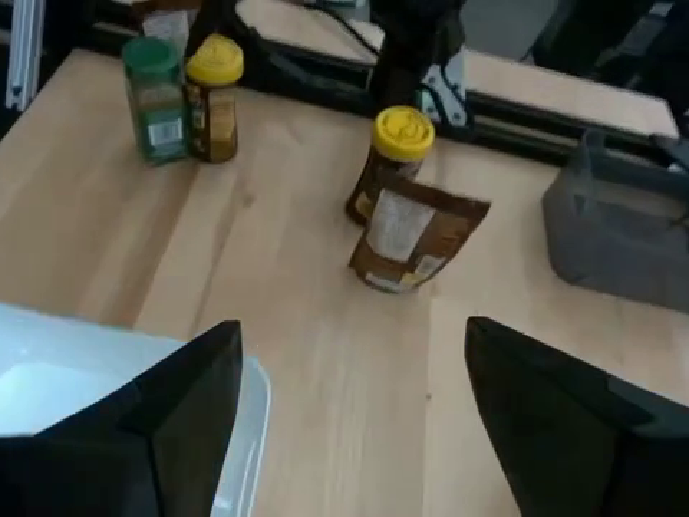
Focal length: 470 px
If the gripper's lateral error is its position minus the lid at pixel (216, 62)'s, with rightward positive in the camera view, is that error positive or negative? positive
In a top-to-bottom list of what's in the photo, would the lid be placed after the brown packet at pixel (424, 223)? no
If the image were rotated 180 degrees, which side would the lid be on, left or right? right
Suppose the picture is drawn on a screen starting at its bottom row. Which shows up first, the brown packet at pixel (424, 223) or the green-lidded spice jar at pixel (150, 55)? the brown packet
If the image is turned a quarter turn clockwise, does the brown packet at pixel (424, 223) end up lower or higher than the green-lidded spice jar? lower
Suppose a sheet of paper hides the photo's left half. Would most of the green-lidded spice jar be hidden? yes
